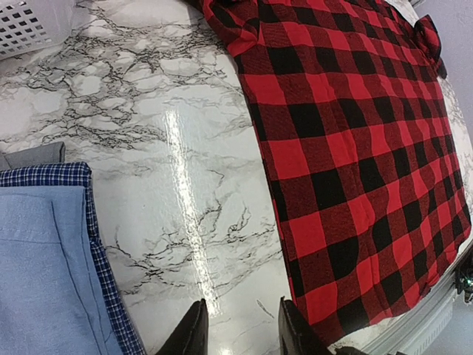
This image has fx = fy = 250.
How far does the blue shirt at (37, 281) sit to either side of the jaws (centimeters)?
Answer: Left by 12.2 cm
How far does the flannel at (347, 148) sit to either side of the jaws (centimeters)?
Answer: Right by 12.5 cm
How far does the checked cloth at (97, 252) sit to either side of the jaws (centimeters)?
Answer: Left by 10.4 cm
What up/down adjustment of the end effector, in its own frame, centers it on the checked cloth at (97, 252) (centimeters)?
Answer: Down by 2.2 cm
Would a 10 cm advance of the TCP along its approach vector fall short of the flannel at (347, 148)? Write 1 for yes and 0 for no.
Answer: 1
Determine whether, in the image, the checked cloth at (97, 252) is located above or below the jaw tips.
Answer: Above
